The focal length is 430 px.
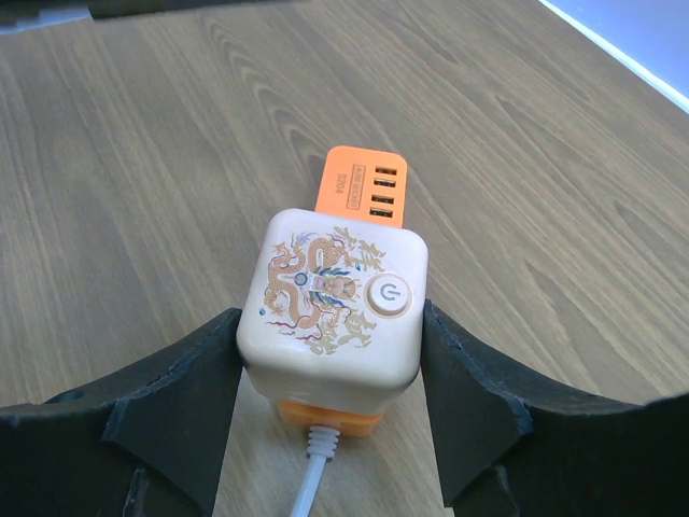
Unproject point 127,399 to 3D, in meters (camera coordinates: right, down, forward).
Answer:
(-0.038, 0.024, 0.074)

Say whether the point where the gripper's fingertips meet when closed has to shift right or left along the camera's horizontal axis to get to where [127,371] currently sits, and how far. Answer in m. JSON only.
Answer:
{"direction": "left", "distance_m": 0.042}

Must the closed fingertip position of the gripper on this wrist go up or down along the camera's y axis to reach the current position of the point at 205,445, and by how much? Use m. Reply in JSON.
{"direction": "down", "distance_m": 0.027}

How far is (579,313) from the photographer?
0.816 ft

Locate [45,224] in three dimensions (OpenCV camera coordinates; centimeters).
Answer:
(-17.7, -2.2, 24.8)

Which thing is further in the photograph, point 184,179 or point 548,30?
point 548,30

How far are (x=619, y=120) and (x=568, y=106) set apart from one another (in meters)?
0.042

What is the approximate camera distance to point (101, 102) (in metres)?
0.303

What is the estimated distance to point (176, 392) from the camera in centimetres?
8.9

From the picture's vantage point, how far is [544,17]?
1.369 ft

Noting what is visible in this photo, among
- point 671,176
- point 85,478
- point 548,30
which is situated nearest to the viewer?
point 85,478

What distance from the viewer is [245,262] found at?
0.811 feet

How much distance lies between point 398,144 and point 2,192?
25.7 centimetres

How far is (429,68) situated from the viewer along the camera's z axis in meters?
0.357

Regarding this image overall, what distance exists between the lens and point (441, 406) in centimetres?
11.2

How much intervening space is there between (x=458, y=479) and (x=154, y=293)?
191 mm

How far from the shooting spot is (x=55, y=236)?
0.245 m

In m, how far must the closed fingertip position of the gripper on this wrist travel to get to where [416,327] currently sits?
0.031

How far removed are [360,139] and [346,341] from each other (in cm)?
21.2

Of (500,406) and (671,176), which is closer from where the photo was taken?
(500,406)

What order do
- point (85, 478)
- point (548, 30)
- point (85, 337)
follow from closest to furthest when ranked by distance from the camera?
point (85, 478) → point (85, 337) → point (548, 30)

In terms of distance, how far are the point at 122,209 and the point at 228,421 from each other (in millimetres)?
183

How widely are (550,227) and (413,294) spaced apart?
0.186m

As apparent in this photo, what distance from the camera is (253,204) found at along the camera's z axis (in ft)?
0.881

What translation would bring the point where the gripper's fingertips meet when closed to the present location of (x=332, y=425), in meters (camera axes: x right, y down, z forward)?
(-0.001, 0.052, 0.034)

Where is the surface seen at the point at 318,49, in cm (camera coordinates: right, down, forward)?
(-2.4, -17.9, 35.7)

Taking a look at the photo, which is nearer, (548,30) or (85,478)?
(85,478)
